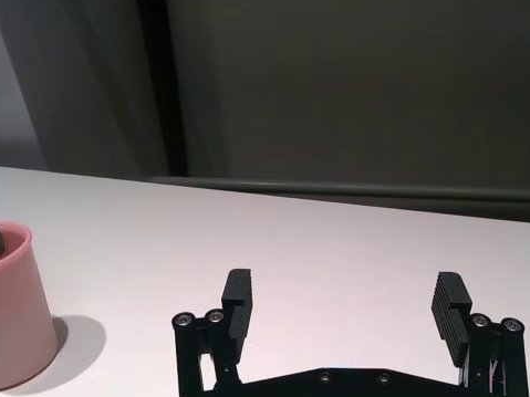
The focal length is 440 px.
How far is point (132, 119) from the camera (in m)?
0.85
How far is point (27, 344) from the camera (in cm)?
25.6
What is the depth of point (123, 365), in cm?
27.7
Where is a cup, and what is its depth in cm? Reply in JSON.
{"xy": [6, 326], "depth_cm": 24.1}
